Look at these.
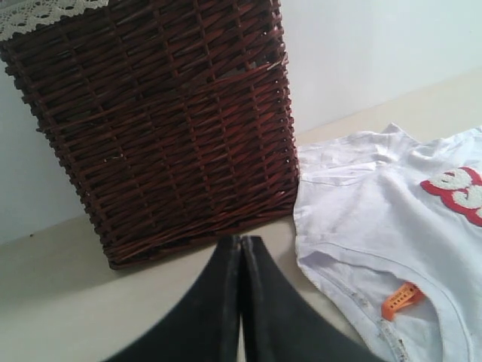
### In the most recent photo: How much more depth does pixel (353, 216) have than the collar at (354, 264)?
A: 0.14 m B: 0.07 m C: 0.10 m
B: 0.07 m

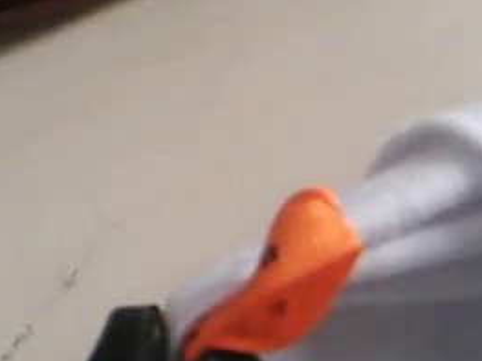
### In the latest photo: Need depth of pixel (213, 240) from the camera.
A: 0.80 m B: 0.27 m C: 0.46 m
B: 0.27 m

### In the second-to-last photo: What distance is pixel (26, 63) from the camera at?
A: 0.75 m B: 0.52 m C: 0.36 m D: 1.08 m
C: 0.36 m

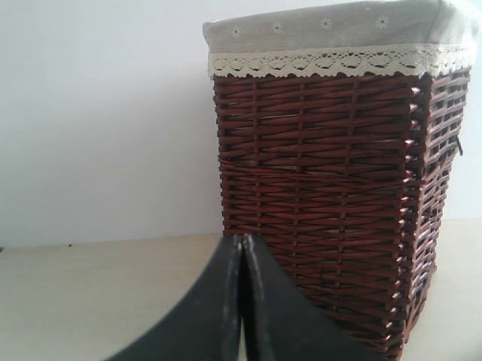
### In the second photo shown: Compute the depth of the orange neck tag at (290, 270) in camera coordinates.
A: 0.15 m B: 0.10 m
B: 0.10 m

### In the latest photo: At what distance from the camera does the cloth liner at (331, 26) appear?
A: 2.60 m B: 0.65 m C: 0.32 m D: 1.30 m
C: 0.32 m

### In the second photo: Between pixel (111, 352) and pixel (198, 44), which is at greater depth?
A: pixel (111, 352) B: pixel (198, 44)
B: pixel (198, 44)

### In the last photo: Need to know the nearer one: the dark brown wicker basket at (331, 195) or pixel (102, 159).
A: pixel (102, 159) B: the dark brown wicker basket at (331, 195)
B: the dark brown wicker basket at (331, 195)

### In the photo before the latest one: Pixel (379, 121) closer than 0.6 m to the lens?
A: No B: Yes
B: Yes

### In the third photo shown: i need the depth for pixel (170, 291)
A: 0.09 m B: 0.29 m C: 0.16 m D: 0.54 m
D: 0.54 m

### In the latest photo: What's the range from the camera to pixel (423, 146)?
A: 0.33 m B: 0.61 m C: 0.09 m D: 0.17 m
A: 0.33 m

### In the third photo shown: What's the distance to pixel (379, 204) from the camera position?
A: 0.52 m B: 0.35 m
B: 0.35 m

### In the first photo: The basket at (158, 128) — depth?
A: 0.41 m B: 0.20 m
A: 0.41 m

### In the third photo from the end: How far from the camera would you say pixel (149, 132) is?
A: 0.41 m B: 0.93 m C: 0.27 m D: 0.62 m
A: 0.41 m

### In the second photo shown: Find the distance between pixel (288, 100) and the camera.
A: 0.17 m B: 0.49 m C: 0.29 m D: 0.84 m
C: 0.29 m

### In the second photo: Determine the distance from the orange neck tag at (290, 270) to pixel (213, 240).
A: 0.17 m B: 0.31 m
A: 0.17 m

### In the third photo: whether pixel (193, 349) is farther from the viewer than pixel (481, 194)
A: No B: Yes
A: No

